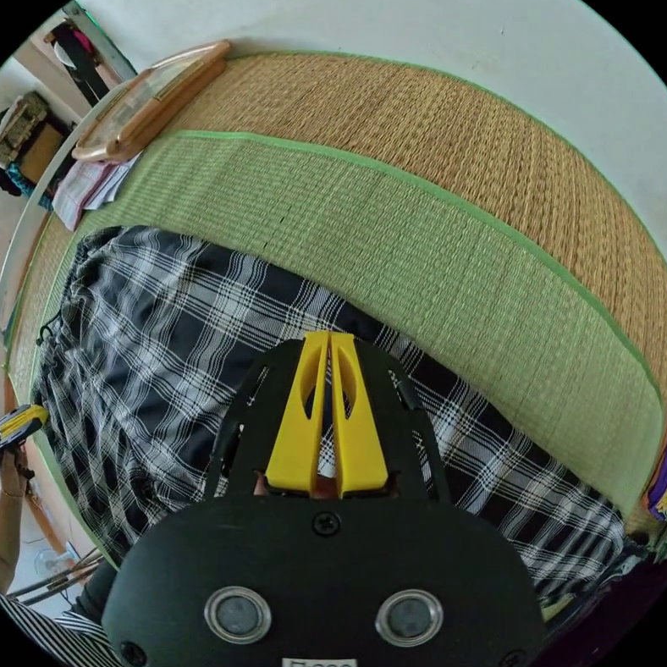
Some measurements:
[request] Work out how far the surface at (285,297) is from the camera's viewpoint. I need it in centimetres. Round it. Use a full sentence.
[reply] Along the camera's viewing axis, the surface at (285,297) is 20 centimetres out.
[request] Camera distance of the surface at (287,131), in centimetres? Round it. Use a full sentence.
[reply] From where the picture was taken, the surface at (287,131) is about 23 centimetres away.
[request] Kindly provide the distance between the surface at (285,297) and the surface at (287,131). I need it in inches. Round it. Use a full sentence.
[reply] The surface at (285,297) and the surface at (287,131) sit about 9 inches from each other.
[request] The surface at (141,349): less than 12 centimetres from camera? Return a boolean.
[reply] False
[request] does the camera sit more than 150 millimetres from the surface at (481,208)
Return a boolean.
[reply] True
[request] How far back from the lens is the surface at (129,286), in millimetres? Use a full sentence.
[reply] In this image, the depth of the surface at (129,286) is roughly 220 millimetres.
